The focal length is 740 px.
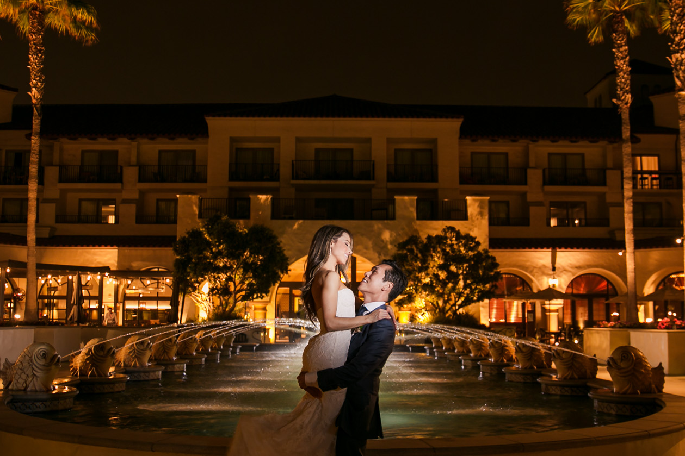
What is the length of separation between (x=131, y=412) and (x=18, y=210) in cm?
4013

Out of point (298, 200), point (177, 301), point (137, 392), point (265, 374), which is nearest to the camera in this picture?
point (137, 392)

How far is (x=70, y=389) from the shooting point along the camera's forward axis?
31.4 feet

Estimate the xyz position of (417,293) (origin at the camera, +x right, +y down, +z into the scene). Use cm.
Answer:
(323, 284, 3206)

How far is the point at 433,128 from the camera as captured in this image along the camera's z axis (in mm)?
42565

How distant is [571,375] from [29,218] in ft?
73.7

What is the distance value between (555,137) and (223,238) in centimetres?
2427

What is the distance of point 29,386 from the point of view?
882 centimetres

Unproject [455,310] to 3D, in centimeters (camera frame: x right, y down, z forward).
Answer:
(484, 357, 3177)

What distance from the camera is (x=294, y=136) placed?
4200 centimetres

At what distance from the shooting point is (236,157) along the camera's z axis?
143 feet

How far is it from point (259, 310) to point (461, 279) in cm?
1004

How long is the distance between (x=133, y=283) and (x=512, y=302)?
21323mm

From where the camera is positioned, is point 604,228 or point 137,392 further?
point 604,228

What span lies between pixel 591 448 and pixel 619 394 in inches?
140

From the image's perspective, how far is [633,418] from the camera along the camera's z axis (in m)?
8.94

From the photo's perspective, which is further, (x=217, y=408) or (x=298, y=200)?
(x=298, y=200)

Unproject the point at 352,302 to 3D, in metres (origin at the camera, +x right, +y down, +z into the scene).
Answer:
(0.06, 0.46, 4.58)

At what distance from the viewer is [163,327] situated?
2292 cm

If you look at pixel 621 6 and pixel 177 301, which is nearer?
pixel 621 6

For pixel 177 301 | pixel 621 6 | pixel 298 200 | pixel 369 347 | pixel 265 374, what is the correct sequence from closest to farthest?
pixel 369 347 → pixel 265 374 → pixel 621 6 → pixel 177 301 → pixel 298 200

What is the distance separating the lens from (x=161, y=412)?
9.53m

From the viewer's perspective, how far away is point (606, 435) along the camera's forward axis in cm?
600
